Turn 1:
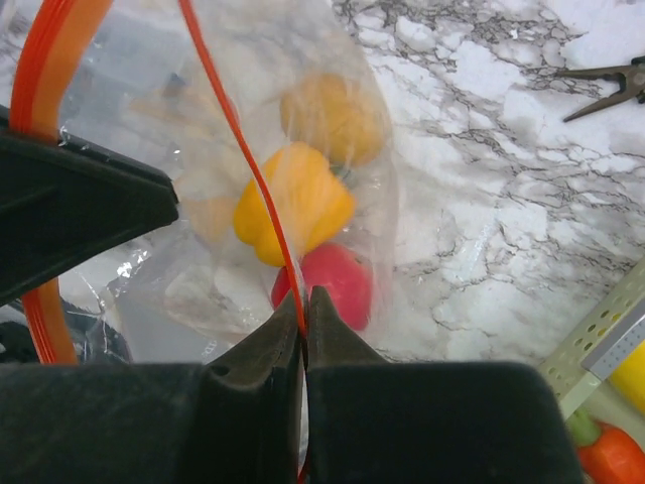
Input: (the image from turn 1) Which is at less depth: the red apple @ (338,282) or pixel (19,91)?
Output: Pixel (19,91).
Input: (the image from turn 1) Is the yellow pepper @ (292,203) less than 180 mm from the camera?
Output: Nope.
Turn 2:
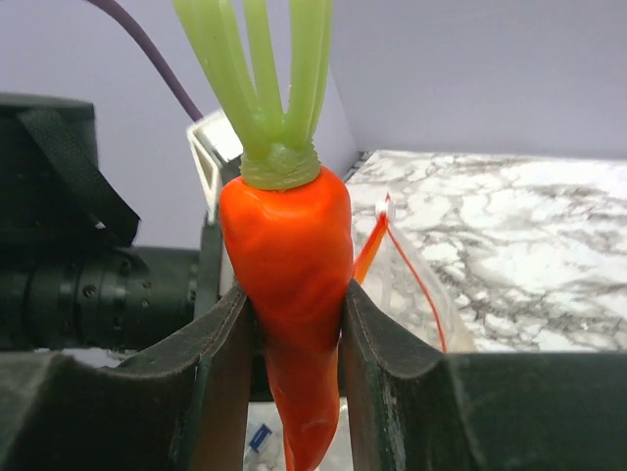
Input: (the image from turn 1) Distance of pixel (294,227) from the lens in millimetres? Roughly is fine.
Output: ~272 mm.
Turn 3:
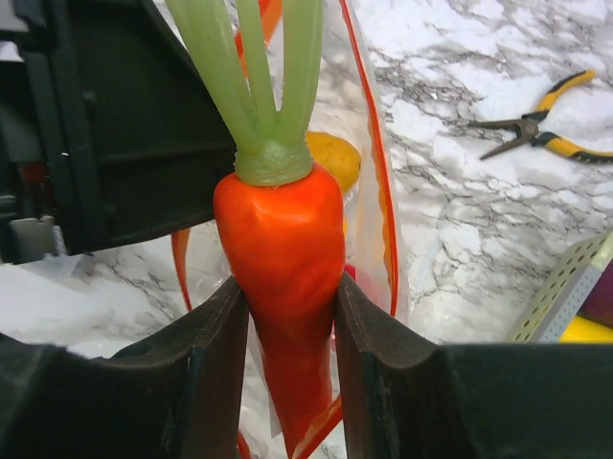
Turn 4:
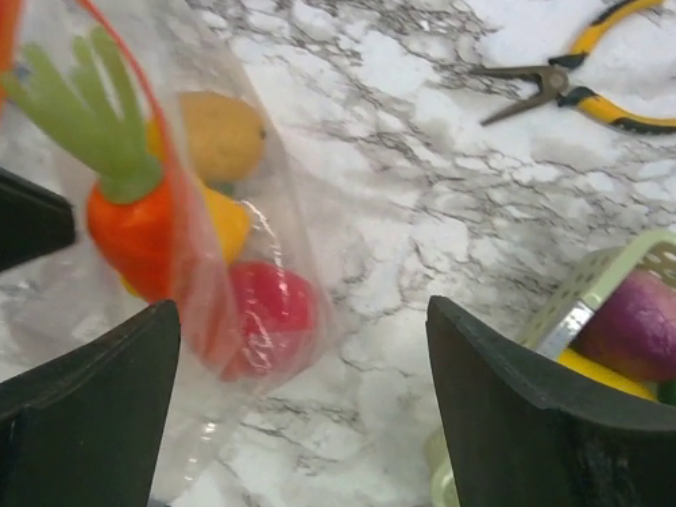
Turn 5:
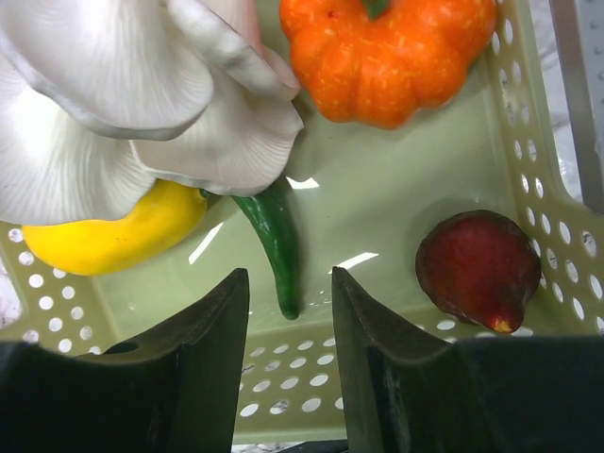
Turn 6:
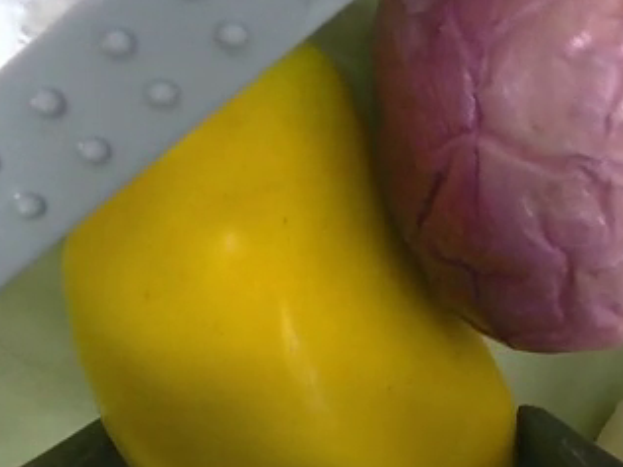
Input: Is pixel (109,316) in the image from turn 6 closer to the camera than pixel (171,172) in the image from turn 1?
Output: Yep.
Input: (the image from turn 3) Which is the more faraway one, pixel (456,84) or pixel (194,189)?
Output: Pixel (456,84).
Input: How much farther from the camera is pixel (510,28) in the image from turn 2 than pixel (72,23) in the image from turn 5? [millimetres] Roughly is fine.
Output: 452 mm.
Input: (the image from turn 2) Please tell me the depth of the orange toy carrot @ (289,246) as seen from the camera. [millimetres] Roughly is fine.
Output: ~99 mm.
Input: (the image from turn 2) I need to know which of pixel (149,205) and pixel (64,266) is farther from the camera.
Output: Pixel (149,205).
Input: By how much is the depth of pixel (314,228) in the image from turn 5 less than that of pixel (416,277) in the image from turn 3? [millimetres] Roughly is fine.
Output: 157 mm.
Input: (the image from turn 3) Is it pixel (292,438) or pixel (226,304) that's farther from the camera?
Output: Pixel (292,438).
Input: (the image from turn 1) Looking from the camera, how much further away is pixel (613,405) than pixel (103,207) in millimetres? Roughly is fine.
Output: ~199 mm.
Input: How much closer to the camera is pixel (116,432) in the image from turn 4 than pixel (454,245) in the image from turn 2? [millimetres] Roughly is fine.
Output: 464 mm.
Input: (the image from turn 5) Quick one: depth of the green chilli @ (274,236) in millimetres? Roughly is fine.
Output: ~192 mm.
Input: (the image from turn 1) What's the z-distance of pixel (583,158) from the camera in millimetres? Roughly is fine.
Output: ~328 mm.
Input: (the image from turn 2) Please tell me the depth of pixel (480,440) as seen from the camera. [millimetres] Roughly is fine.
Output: ~32 mm.
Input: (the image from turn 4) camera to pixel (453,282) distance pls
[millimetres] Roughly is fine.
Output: ~388 mm.
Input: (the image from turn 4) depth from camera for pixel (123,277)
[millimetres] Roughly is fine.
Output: ~201 mm.
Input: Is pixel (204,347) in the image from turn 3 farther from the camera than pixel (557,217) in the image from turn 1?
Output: Nope.
